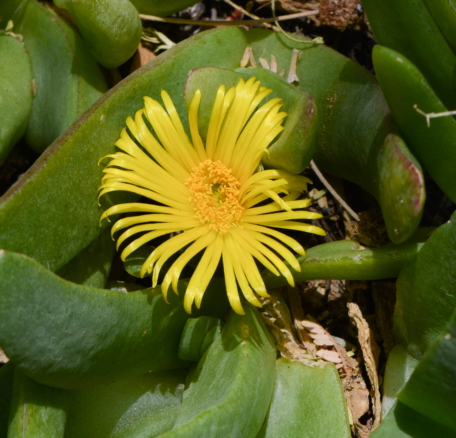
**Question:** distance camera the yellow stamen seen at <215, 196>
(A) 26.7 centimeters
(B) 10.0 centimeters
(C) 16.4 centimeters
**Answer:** C

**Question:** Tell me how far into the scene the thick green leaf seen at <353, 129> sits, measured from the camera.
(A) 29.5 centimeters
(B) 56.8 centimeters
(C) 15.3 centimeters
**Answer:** C

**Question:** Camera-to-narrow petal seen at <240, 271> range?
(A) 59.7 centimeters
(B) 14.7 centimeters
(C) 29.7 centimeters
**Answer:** B

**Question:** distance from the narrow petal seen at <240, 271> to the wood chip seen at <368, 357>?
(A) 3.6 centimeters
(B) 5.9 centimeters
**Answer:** A

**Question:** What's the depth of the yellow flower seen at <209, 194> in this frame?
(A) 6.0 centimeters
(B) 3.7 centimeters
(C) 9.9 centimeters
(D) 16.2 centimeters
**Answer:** D

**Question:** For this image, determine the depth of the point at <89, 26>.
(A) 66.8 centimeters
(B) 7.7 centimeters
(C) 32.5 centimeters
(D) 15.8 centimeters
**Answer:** D

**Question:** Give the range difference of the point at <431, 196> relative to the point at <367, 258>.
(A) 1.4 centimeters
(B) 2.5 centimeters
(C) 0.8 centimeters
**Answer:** B

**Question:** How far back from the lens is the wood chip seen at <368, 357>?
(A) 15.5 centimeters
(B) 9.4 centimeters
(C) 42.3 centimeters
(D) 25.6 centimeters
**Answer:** A

